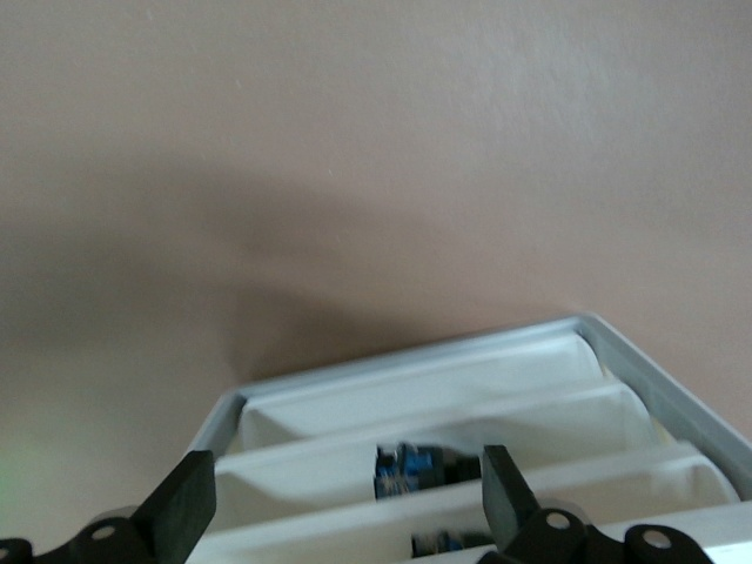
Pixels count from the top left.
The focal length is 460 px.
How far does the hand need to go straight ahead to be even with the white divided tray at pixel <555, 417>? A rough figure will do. 9 cm
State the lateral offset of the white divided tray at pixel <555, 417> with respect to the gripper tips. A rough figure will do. 11 cm right
